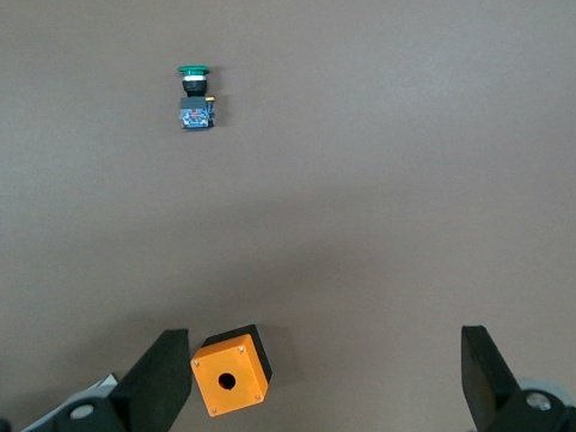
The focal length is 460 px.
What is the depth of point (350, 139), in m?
0.604
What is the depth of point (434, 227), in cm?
61.5
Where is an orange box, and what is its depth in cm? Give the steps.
Position in the image: (230, 365)
Opposite edges: (220, 335), (244, 406)
Size in the image = sqrt((244 - 220)^2 + (406 - 335)^2) = 75 px
Real size ≈ 9.4 cm
Depth = focal length * real size / size in the image = 460 * 9.4 / 75 = 57.7 cm
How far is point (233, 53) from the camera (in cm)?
59.5
